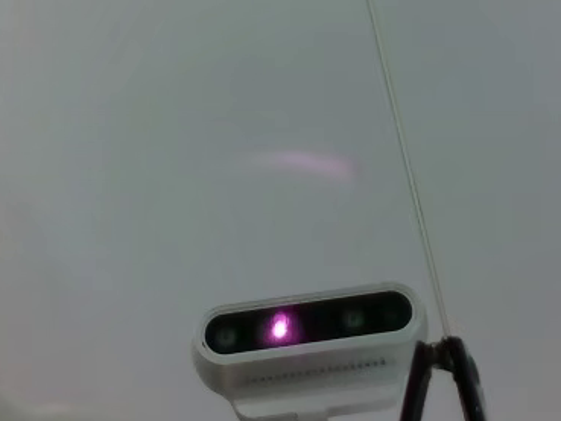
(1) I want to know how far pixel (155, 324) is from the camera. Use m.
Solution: 0.797 metres.
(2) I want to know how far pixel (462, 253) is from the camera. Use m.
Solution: 0.768 metres.
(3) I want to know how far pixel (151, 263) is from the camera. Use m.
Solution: 0.796 metres.
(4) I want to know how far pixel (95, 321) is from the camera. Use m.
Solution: 0.802 metres.
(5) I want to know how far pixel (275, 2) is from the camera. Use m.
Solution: 0.781 metres.
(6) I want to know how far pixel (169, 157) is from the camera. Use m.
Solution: 0.792 metres.
